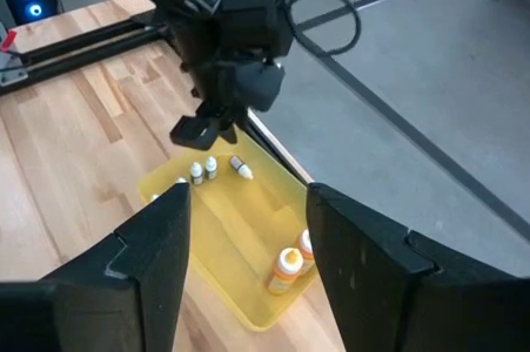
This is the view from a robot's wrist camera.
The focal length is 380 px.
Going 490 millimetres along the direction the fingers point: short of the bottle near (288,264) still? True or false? false
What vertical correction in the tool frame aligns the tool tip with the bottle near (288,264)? down 9.3 inches
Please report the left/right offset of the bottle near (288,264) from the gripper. right 2.7 inches
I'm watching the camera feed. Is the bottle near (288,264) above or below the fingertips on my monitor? below
